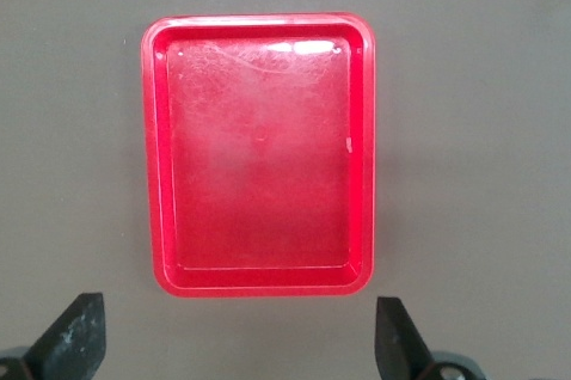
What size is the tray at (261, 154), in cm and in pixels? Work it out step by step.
True size ≈ 33.1 cm
Edges: (257, 16), (262, 295)
Apparent size = sqrt((262 - 257)^2 + (295 - 16)^2) = 279 px
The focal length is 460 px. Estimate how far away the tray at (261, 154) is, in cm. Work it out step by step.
Distance from the camera = focal length * true size / apparent size = 460 * 33.1 / 279 = 54.6 cm
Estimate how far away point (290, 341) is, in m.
0.600
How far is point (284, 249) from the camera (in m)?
0.583
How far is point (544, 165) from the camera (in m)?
0.567
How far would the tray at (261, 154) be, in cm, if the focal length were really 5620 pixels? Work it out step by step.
Distance from the camera = focal length * true size / apparent size = 5620 * 33.1 / 279 = 666.7 cm
